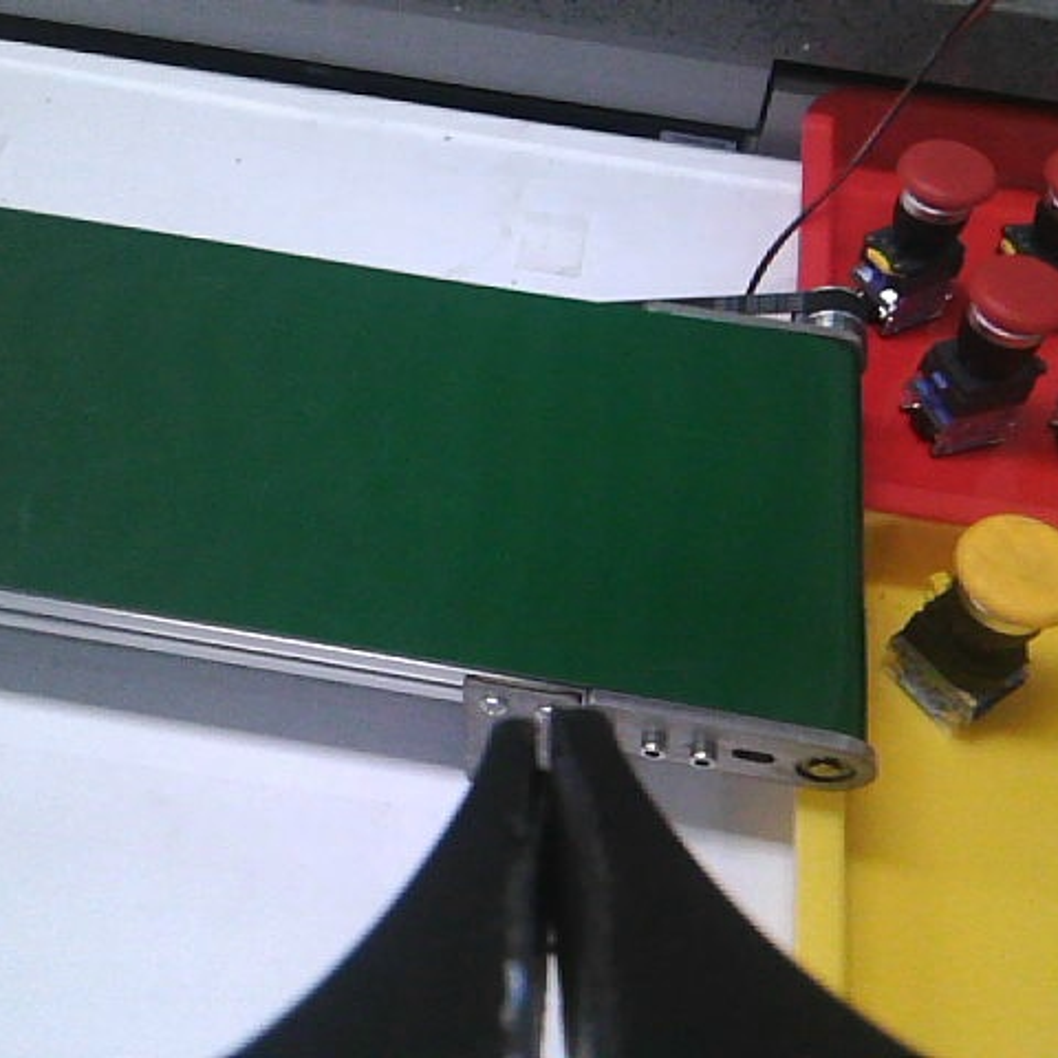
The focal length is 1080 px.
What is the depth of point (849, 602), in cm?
31.4
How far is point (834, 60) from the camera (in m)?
0.49
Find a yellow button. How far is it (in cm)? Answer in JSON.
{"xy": [1019, 567], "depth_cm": 31.5}
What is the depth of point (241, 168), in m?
0.53
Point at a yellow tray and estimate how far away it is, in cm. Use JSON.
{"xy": [1034, 887], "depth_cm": 33.5}
